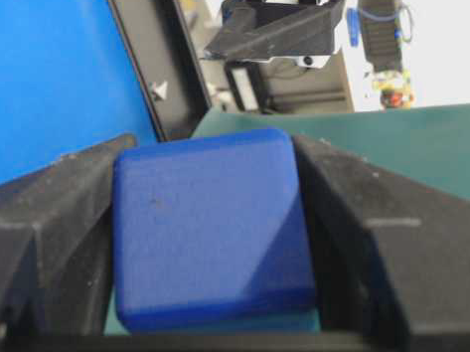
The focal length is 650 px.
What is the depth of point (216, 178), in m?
0.119
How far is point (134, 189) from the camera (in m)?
0.120
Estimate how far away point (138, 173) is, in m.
0.122
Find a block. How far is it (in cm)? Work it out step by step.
Pixel: (213, 228)
Opposite edges: (114, 240), (305, 229)
Size in the image = sqrt((305 - 114)**2 + (240 - 229)**2) = 191 px
Physical size ~ 3.4 cm
Distance from the camera = focal length * physical size / size in the image = 650 * 3.4 / 191 = 11.6 cm
